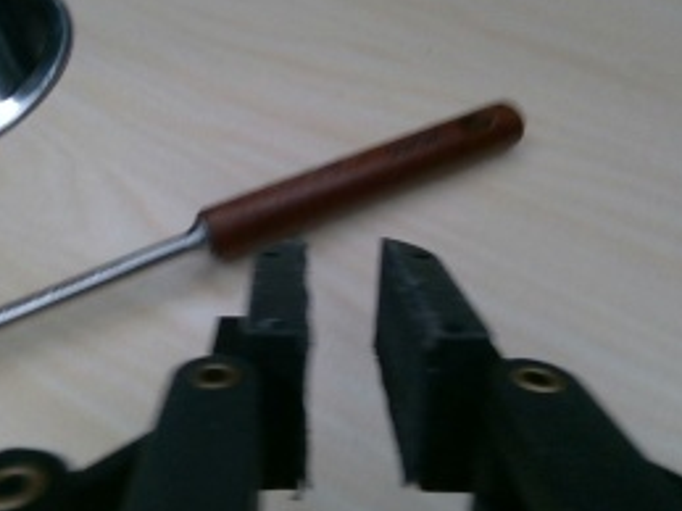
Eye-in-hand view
### From this vantage point, how far off is the reddish handle at (x=359, y=175)? (in centimetres) Answer in a sentence.
The distance from the camera to the reddish handle at (x=359, y=175) is 19.8 cm.

### I want to know how far the point at (x=585, y=225) is from the camera. (in centimetres) Answer in a sentence.
The range from the camera to the point at (x=585, y=225) is 21.5 cm.

### What's nearer the camera in this picture, the point at (x=443, y=46) or the point at (x=359, y=435)? Answer in a sentence.
Looking at the point at (x=443, y=46) and the point at (x=359, y=435), what sits nearer the lens is the point at (x=359, y=435).

### Taking 16 cm as the threshold, is the point at (x=559, y=217) beyond it from the camera?
yes

### What's the length of the vector from the reddish handle at (x=359, y=175) to the point at (x=501, y=243)? (in centimetres) Answer in a sentence.
Measured in 3D, the distance from the reddish handle at (x=359, y=175) to the point at (x=501, y=243) is 5.6 cm.

### The point at (x=501, y=243): more than 11 cm from the lens or not?
yes

### What's the range from the camera to the point at (x=377, y=401)? (in centimetres) Answer in a sentence.
The z-distance from the camera to the point at (x=377, y=401) is 17.3 cm.

### please estimate depth for the point at (x=82, y=88)
(in centimetres) Answer in a sentence.
In camera coordinates, the point at (x=82, y=88) has a depth of 23.0 cm.

